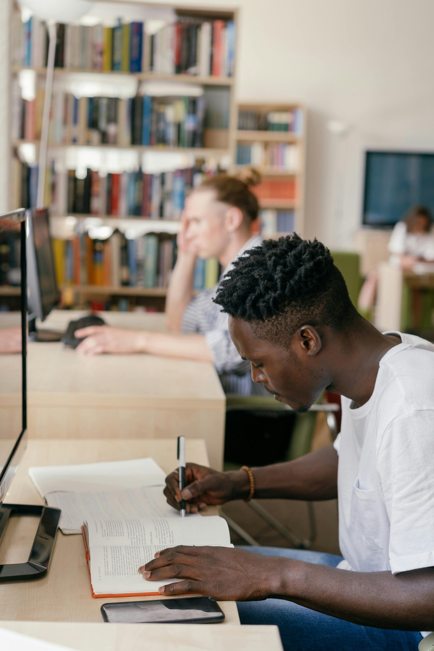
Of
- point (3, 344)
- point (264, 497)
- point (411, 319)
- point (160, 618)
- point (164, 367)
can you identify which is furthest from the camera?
point (411, 319)

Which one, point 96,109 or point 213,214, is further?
point 96,109

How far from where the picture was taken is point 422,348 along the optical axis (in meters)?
0.99

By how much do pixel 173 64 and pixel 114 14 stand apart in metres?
2.22

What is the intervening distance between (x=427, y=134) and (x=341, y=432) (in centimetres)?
607

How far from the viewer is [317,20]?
20.1ft

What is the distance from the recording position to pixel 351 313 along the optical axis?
0.95m

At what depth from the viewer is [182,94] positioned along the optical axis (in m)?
3.44

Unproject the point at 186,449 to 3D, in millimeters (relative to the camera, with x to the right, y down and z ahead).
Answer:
(-65, 263, 1374)

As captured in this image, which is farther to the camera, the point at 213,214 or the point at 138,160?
the point at 138,160

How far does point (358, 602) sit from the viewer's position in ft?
2.72

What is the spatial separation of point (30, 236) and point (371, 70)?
5.40 metres

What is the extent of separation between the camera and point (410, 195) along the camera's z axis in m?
6.66

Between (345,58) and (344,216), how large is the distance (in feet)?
4.92

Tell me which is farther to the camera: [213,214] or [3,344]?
[213,214]

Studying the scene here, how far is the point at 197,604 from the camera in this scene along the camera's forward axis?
800 millimetres

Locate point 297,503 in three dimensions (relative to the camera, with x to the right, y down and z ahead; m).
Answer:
(0.31, 0.70, 2.53)

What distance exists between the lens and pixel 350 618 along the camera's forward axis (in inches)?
33.2

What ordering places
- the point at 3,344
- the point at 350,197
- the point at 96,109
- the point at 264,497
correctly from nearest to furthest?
1. the point at 3,344
2. the point at 264,497
3. the point at 96,109
4. the point at 350,197

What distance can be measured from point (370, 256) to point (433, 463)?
5877 mm

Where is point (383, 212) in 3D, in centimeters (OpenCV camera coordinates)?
(171, -115, 665)

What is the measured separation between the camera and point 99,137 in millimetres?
3318

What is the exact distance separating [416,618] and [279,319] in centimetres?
42
